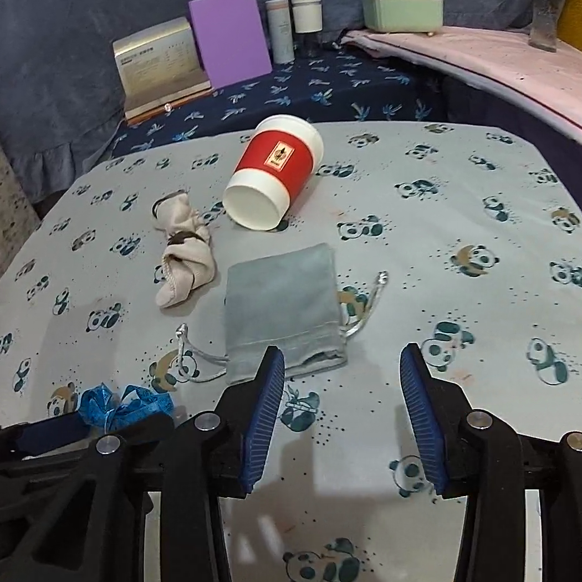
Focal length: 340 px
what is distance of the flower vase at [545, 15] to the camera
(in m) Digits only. 0.685
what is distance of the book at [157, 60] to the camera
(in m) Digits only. 0.647
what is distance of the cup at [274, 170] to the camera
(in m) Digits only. 0.250
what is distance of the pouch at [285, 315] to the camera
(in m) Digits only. 0.213
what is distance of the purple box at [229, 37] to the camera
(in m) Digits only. 0.635
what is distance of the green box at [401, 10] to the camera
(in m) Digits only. 0.659
